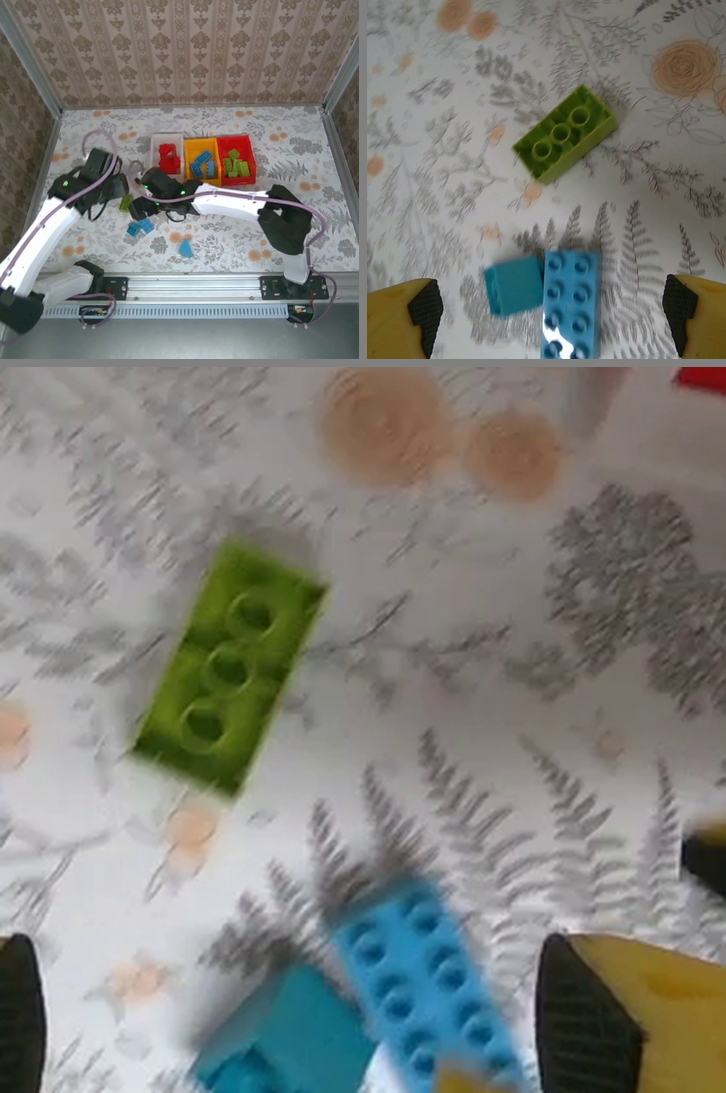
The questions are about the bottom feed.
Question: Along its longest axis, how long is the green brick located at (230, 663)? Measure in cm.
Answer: 6.2

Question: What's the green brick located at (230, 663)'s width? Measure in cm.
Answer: 3.0

